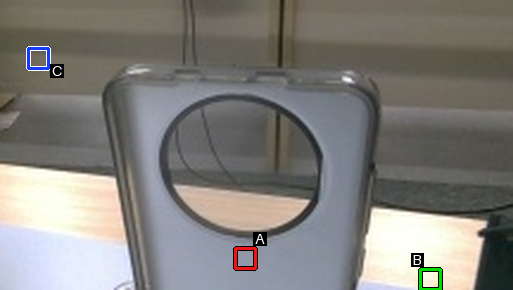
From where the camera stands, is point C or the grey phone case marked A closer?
The grey phone case marked A.
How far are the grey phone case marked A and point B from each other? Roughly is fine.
Approx. 197 millimeters.
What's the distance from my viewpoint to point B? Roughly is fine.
Approx. 336 millimeters.
